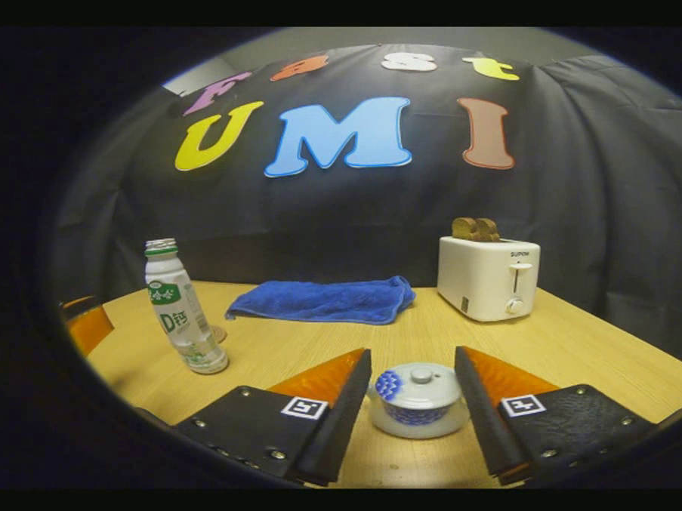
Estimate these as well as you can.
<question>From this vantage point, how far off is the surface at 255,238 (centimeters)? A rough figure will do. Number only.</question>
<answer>56</answer>
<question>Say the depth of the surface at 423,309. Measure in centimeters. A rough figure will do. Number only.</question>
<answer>39</answer>
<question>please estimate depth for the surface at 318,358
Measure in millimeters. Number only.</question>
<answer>253</answer>
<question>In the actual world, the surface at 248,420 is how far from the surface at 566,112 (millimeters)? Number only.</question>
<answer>911</answer>
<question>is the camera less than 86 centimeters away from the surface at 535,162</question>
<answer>Yes.</answer>
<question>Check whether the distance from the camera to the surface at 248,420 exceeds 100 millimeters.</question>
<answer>No.</answer>
